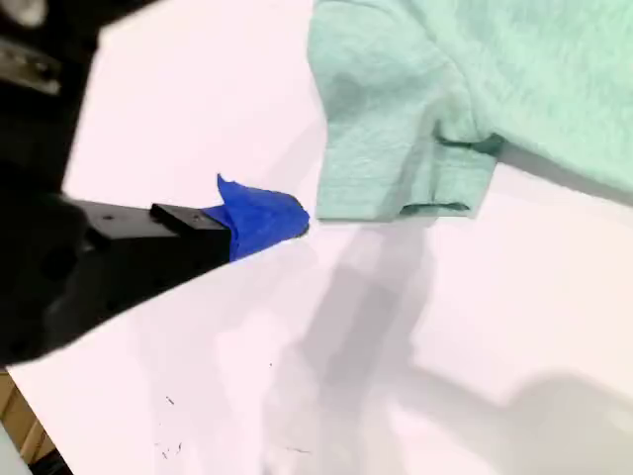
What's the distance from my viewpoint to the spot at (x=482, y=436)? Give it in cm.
About 10.6 cm.

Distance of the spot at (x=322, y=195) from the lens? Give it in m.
About 0.141 m.

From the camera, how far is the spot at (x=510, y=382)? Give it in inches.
About 4.1 in.

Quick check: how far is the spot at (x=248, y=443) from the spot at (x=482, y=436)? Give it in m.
About 0.093 m.

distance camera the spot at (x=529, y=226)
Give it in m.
About 0.105 m.

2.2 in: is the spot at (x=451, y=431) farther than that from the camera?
Yep.

